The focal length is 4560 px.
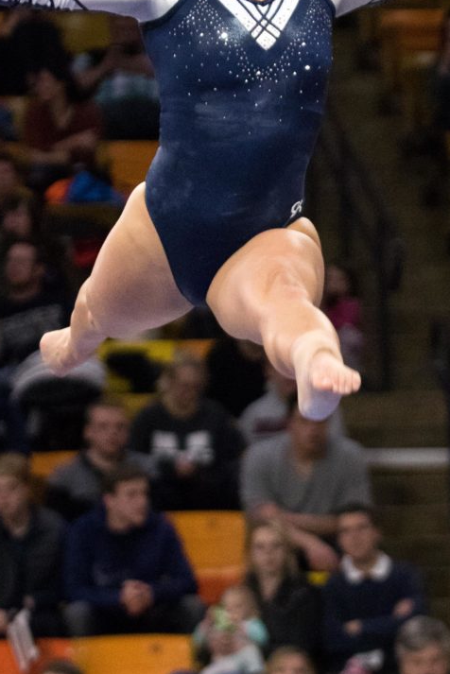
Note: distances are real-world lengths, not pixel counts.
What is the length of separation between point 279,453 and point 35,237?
175 cm

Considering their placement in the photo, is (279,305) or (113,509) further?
(113,509)

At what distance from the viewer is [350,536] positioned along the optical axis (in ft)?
53.6

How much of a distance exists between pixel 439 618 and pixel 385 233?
2232 millimetres

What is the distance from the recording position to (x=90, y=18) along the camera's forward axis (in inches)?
934

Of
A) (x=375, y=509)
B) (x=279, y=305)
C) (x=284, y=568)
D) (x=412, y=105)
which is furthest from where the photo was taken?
(x=412, y=105)

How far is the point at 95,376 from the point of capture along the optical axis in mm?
18200

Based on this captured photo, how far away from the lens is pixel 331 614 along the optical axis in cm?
1628

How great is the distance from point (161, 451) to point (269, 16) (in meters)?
9.38

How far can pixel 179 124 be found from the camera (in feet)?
27.4

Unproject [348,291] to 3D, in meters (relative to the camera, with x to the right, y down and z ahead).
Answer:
(0.51, -0.19, 18.92)

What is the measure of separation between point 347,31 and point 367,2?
16906mm

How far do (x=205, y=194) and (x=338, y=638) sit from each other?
792 centimetres

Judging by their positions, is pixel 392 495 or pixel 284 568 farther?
pixel 392 495

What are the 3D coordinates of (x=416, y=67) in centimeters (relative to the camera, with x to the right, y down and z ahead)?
(99, -140, 2364)

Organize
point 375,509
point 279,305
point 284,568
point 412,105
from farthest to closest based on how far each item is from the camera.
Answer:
point 412,105 → point 375,509 → point 284,568 → point 279,305

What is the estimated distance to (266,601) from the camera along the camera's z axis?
1611cm

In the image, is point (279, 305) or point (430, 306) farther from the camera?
point (430, 306)

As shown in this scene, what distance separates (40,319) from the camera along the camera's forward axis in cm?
1821

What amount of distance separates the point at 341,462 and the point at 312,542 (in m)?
0.55

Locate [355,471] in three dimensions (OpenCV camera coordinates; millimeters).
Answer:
(499, 511, 17408)

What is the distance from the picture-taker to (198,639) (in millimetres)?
16331

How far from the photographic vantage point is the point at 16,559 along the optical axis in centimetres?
1650
